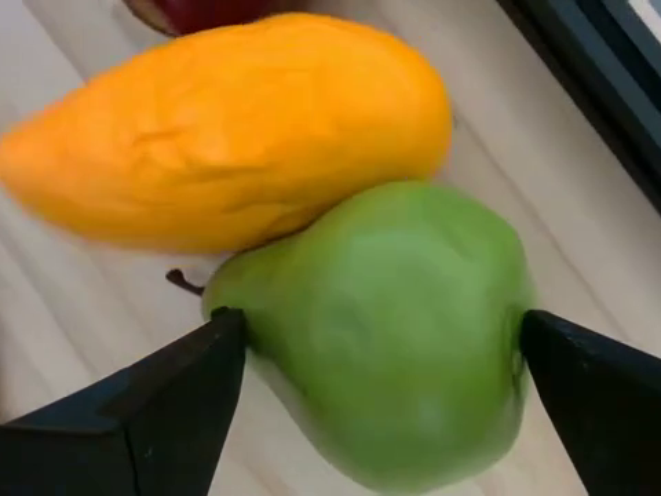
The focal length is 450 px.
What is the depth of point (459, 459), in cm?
8.5
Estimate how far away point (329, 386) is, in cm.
8.8
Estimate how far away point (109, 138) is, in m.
0.10
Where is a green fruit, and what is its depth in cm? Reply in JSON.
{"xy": [384, 302], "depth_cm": 8.5}
